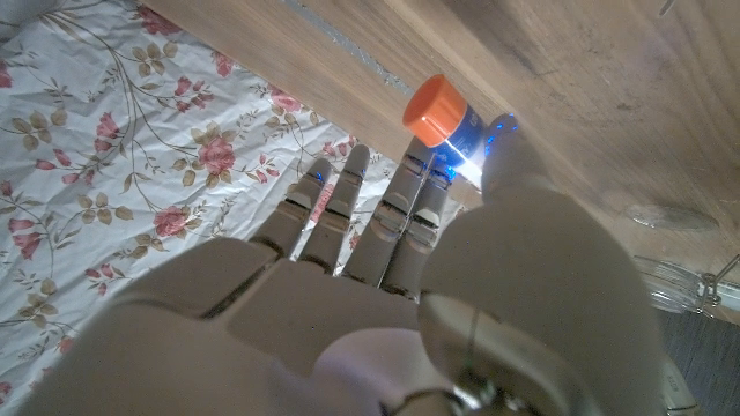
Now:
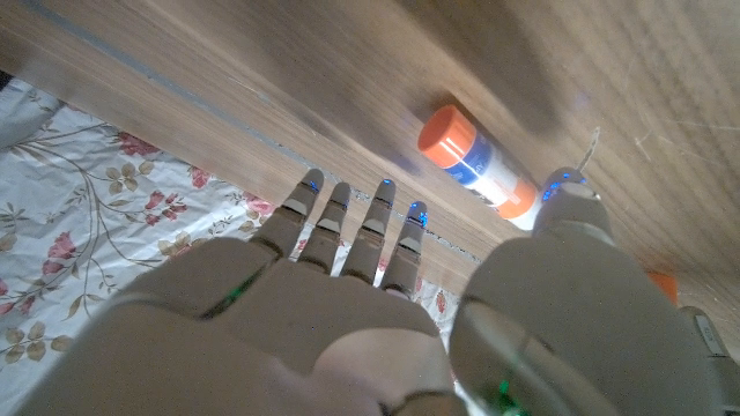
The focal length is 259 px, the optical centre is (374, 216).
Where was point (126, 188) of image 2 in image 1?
[154, 71]
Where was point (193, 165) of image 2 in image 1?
[216, 50]
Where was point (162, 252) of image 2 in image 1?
[195, 140]
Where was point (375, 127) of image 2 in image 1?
out of view
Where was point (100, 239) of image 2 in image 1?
[138, 122]
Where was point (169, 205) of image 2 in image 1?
[197, 92]
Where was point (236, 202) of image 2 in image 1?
[261, 95]
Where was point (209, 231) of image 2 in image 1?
[237, 124]
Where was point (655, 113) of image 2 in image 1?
out of view
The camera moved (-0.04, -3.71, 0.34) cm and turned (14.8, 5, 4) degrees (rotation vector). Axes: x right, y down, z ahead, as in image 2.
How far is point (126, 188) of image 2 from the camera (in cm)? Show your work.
Same point in image 1: (154, 71)
Lens distortion: small, but non-square pixels can throw off triangulation
Depth ≈ 40.3 cm
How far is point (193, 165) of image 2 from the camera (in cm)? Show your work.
Same point in image 1: (216, 50)
Lens distortion: small, but non-square pixels can throw off triangulation
Depth ≈ 44.2 cm
